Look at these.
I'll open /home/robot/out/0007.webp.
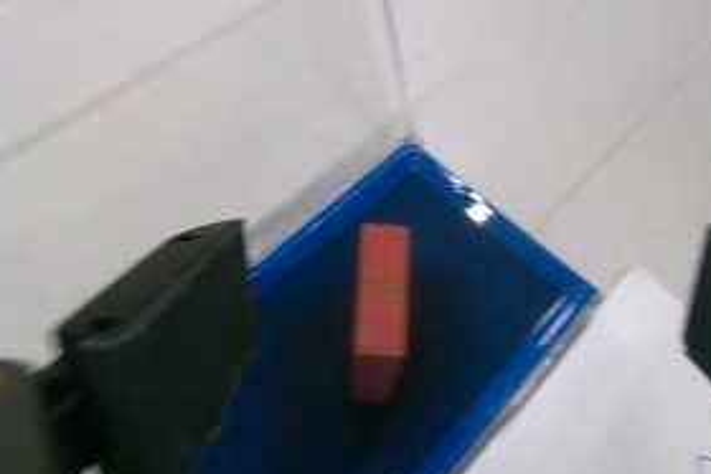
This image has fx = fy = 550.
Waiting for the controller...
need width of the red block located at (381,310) 12 millimeters.
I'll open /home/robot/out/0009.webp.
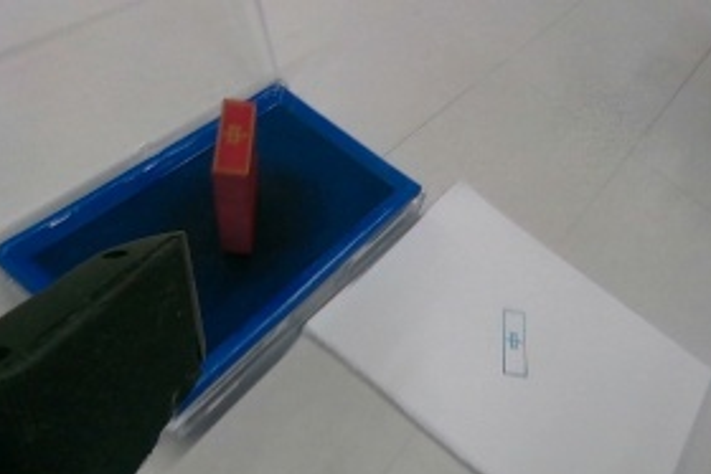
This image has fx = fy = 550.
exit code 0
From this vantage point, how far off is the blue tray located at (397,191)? 233 millimeters.
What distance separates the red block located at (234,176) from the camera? 165 millimeters.
